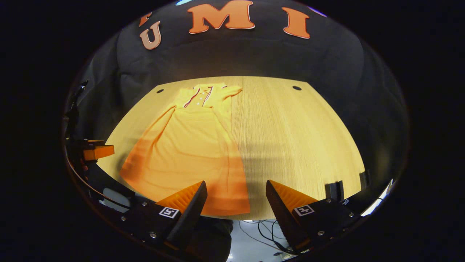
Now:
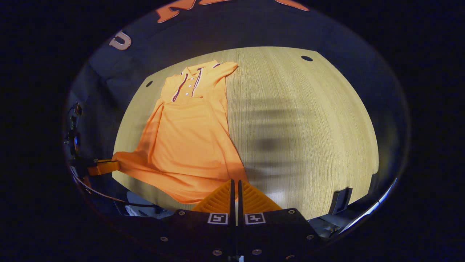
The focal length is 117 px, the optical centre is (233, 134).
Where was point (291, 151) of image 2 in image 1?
[281, 150]
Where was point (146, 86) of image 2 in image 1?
[156, 92]
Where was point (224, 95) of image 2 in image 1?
[230, 108]
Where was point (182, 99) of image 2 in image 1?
[193, 107]
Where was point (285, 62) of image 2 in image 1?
[279, 91]
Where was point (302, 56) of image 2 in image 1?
[293, 86]
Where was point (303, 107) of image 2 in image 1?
[290, 122]
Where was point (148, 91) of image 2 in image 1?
[158, 97]
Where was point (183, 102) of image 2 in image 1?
[194, 109]
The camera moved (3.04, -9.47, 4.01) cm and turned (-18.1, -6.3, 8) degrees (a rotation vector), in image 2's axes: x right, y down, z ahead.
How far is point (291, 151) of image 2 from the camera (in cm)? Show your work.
In image 1: (281, 150)
Lens distortion: too large to triangulate
Depth ~ 20.7 cm
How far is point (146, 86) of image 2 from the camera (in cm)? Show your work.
In image 1: (156, 92)
Lens distortion: too large to triangulate
Depth ~ 49.0 cm
